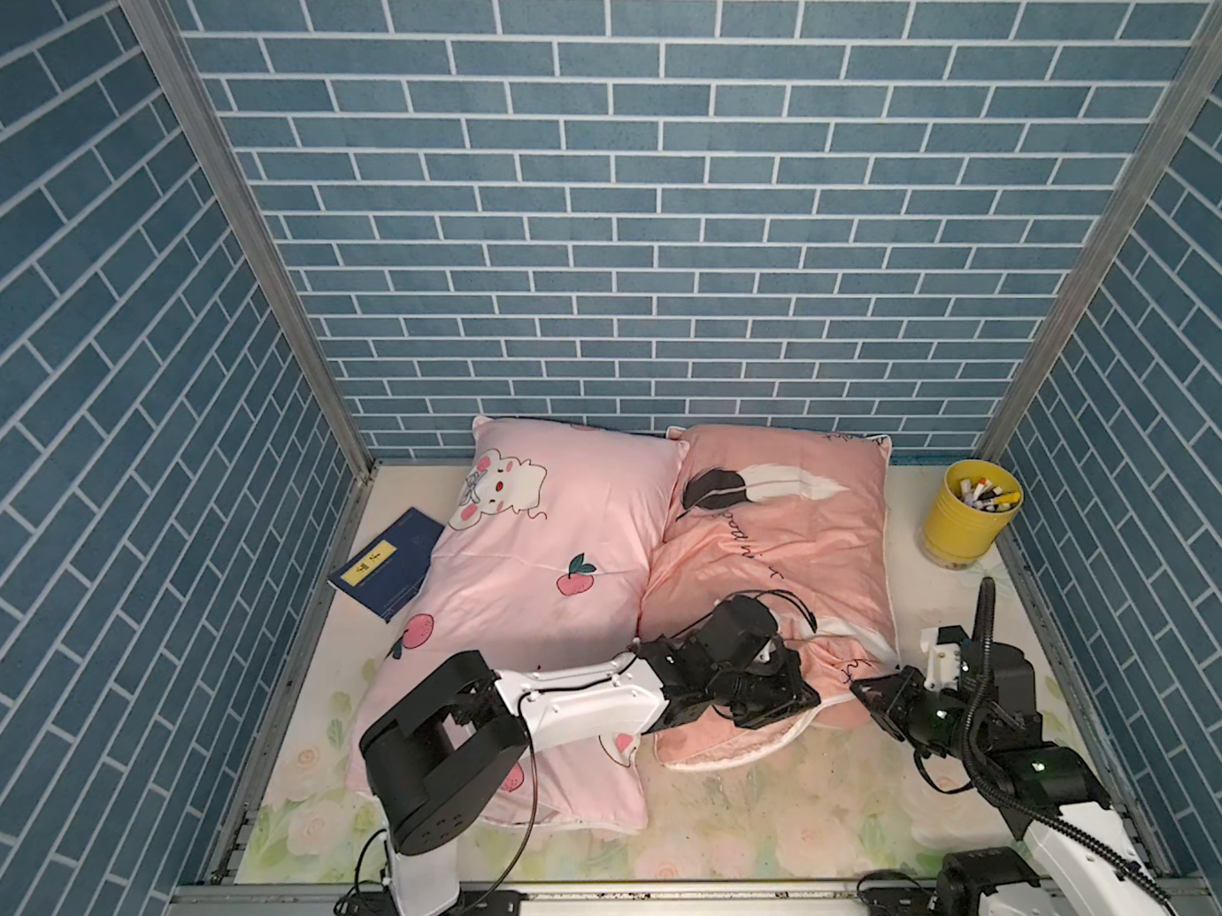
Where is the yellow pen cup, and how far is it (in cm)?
(975, 504), 99.0 cm
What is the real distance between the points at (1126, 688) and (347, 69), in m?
1.286
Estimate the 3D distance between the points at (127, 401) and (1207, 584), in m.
1.248
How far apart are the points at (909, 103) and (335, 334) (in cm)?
89.3
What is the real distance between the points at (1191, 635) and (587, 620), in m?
0.755
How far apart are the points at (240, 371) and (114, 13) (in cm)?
39.3
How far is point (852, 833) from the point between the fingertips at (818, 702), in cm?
17.9
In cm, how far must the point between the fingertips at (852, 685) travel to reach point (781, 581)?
18.7
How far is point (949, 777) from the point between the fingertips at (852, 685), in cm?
20.4
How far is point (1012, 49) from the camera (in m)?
0.762
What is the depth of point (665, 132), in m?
0.823
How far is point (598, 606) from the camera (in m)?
0.915
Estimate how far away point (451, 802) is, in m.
0.458
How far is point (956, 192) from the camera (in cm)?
88.7
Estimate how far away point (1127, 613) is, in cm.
90.5
